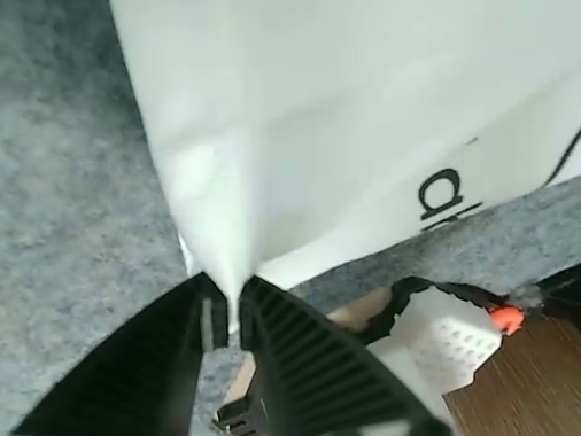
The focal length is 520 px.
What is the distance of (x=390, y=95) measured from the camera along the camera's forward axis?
4.96 inches

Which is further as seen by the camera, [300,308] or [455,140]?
[455,140]

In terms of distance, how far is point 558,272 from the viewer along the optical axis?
0.240 meters

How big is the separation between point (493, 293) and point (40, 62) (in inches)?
8.14

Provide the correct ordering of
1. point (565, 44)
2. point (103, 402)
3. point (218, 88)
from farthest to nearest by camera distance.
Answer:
point (565, 44), point (218, 88), point (103, 402)

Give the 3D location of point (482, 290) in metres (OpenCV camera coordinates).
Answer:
(0.083, 0.031, 0.233)

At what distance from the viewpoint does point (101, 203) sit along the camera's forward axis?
127 mm

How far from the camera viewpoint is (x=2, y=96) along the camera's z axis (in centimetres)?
10.0

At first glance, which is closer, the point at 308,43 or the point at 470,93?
the point at 308,43

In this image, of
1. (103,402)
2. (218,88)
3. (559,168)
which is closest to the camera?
(103,402)

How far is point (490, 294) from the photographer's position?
237 millimetres

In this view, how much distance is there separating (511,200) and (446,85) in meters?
0.072

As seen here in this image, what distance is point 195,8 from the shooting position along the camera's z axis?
0.314ft

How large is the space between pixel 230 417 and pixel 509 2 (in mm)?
204

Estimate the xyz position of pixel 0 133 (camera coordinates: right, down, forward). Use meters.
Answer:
(-0.061, -0.018, 0.105)

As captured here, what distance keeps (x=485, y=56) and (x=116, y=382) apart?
0.359 feet

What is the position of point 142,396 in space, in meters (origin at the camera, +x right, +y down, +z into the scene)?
(-0.025, 0.030, 0.088)

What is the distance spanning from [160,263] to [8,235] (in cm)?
4.1

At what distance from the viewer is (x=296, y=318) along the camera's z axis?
0.108m

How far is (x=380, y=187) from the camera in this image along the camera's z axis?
148 millimetres

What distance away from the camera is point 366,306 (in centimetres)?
21.6

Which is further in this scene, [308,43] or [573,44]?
[573,44]

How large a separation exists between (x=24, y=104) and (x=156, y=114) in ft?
0.086
